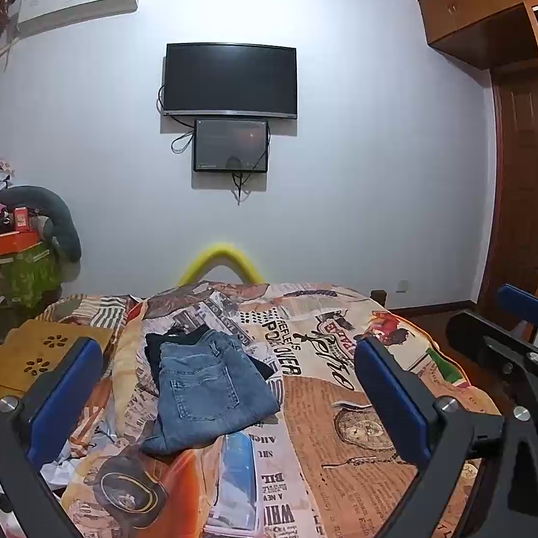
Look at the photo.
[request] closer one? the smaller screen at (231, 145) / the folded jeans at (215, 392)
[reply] the folded jeans
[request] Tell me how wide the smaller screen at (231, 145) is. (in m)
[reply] about 0.406m
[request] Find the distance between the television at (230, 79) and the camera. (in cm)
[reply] about 144.7cm
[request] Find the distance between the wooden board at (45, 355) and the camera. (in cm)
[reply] about 69.3cm
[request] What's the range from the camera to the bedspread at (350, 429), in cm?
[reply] about 44.1cm
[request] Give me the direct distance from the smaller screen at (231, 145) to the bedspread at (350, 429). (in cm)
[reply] about 142.0cm
